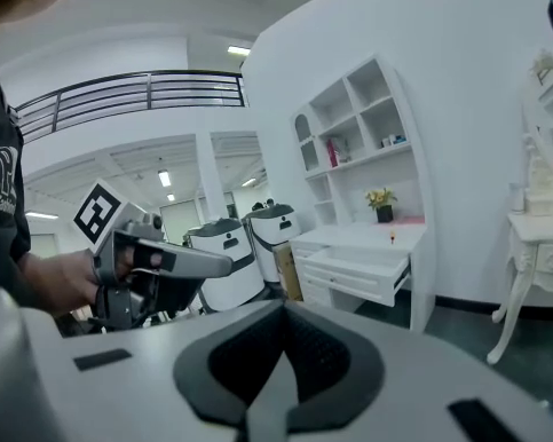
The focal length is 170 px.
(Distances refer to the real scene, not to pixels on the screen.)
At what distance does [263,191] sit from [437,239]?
363.0 cm

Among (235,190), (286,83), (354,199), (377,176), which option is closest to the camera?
(377,176)

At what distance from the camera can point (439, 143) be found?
809mm

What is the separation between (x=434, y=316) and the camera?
95.0 cm

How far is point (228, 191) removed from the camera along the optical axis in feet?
14.512

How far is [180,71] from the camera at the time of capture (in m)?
2.131

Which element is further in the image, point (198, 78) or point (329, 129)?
point (198, 78)

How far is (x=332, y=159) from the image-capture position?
1.412 m

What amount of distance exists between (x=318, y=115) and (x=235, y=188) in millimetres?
3406

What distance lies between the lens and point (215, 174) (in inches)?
91.93

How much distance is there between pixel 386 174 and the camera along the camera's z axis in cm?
120.3

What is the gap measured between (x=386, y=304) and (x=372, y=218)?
975 millimetres

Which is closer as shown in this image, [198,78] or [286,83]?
[286,83]

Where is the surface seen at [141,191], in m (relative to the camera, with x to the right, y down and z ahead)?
(-3.688, -0.779, 4.061)

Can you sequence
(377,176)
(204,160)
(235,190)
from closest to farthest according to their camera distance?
(377,176) < (204,160) < (235,190)

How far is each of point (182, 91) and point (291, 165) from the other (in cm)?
220.1

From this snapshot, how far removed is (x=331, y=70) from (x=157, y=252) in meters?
1.906

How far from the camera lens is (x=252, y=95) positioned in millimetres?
2448

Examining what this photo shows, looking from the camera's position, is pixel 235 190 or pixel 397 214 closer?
pixel 397 214

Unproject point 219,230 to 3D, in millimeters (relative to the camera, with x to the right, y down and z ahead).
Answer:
(-531, 91, 1571)

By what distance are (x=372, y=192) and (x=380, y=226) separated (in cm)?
27.2

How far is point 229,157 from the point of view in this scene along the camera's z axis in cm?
403.8

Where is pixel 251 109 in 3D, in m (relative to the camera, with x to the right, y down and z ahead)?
(-0.438, -1.850, 2.570)
